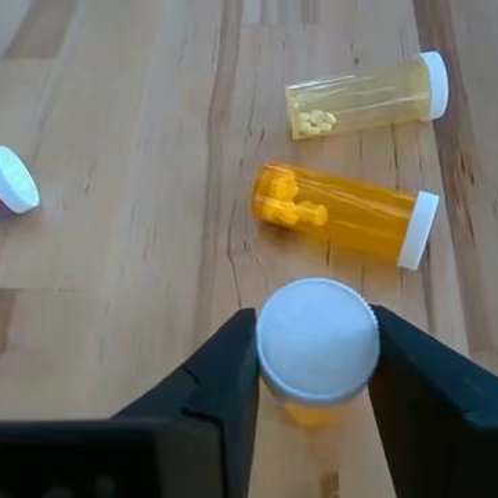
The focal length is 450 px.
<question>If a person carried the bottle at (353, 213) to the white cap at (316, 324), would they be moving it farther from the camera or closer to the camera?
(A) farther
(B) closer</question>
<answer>(B)</answer>
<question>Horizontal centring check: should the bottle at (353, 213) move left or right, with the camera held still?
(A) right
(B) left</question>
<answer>(B)</answer>
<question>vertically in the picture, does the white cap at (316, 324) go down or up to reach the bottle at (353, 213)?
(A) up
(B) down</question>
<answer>(A)</answer>
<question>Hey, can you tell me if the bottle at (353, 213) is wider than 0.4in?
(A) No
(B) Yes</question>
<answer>(B)</answer>
